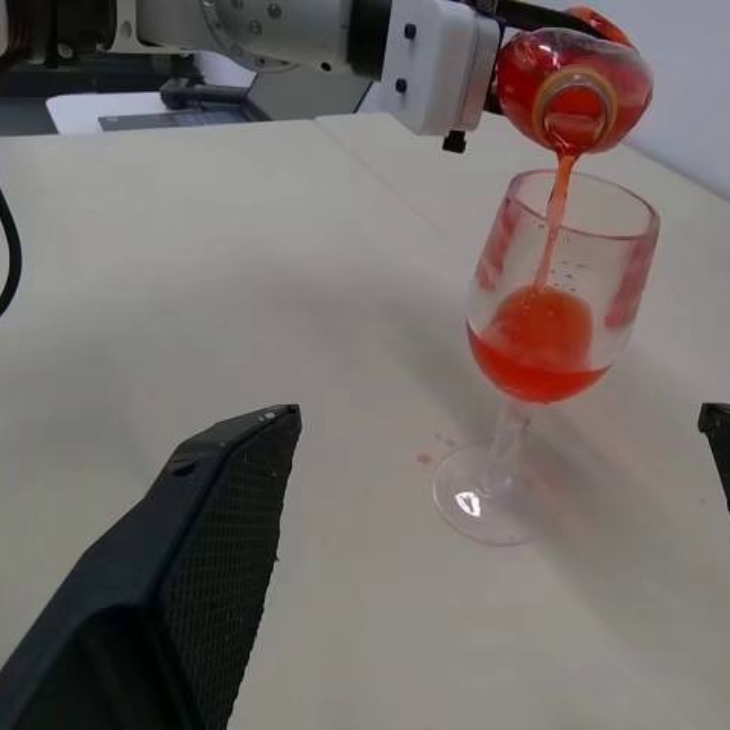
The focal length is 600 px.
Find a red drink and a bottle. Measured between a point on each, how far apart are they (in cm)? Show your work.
Red drink: at (533, 349), depth ≈ 23.9 cm
Bottle: at (574, 90), depth ≈ 22.8 cm
Offset across the image ≈ 10.0 cm
Depth offset = 23.9 - 22.8 = 1.1 cm
Distance = √(offset across the image² + depth offset²) = √(10.0² + 1.1²) = 10.1 cm
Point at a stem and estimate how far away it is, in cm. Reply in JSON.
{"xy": [496, 479], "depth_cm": 33.5}
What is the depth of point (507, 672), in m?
0.255
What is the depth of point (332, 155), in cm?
65.8
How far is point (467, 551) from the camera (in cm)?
30.0
